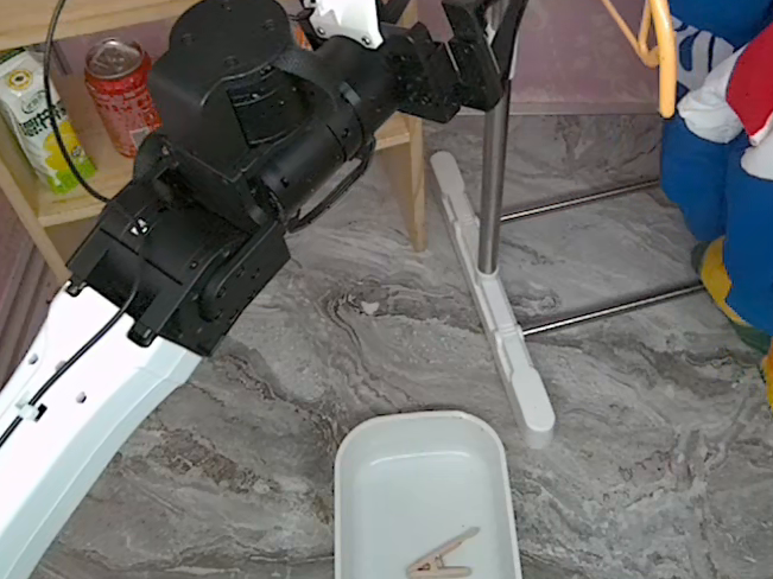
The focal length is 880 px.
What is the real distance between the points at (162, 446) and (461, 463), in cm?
31.5
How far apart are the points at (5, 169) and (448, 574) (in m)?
0.553
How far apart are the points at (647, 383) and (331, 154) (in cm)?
61.0
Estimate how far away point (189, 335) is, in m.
0.433
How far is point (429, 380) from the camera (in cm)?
97.1
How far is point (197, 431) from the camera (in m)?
0.936
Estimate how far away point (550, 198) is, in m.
1.080
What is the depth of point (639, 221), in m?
1.102
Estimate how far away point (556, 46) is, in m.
1.175
